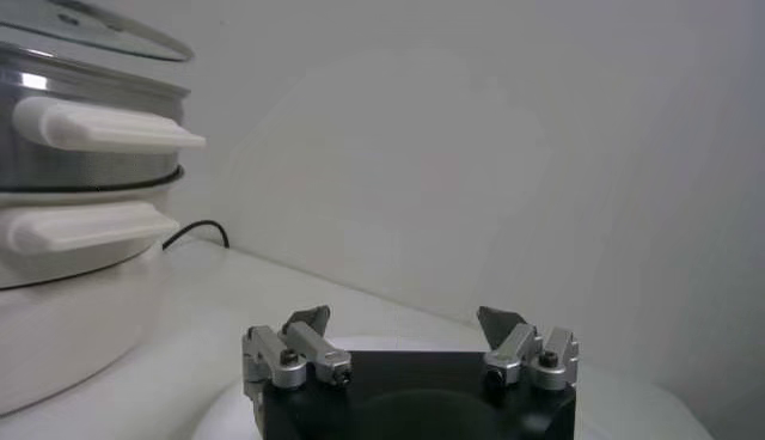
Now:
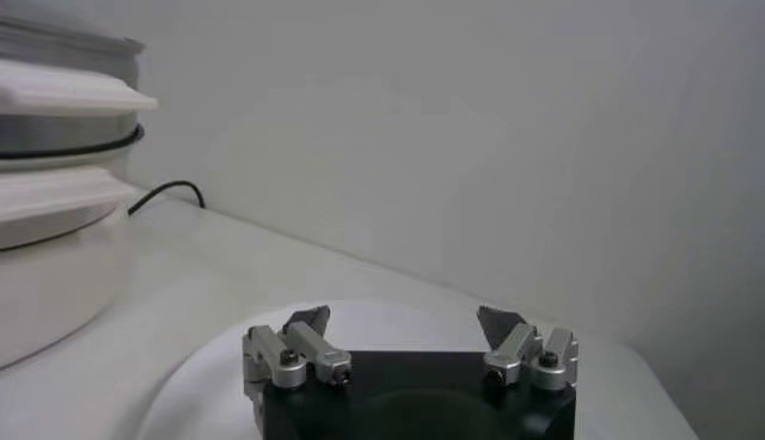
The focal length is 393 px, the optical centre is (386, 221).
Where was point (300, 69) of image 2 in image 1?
[326, 114]
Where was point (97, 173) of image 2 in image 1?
[144, 208]
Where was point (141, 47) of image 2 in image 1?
[187, 92]
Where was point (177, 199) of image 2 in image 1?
[202, 239]
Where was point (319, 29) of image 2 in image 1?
[345, 77]
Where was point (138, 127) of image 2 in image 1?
[178, 167]
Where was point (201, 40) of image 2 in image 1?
[232, 88]
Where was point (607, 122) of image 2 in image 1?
[629, 159]
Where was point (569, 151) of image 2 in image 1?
[592, 188]
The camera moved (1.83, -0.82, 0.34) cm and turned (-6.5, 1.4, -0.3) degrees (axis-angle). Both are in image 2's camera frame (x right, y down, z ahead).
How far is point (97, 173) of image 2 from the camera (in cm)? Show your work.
Match in image 1: (144, 208)
Lens distortion: small
With the camera's turn undone = (144, 208) rotated by (6.5, -1.4, 0.3) degrees = (128, 161)
Shift in x = 128 - 97 = 31 px
Pixels from centre = 128 - 386 = -258 px
Depth = (focal length * move right - pixels from centre * move ahead) / shift = (393 * 1.83 - (-258) * 0.34) / 31 = (719.19 - (-87.72)) / 31 = 806.91 / 31 = 26.0 cm
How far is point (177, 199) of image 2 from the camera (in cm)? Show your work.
Match in image 1: (202, 239)
Lens distortion: small
With the camera's turn undone = (202, 239) rotated by (6.5, -1.4, 0.3) degrees = (190, 193)
Shift in x = 190 - 177 = 13 px
Pixels from centre = 190 - 386 = -196 px
Depth = (focal length * move right - pixels from centre * move ahead) / shift = (393 * 1.83 - (-196) * 0.34) / 13 = (719.19 - (-66.64)) / 13 = 785.83 / 13 = 60.4 cm
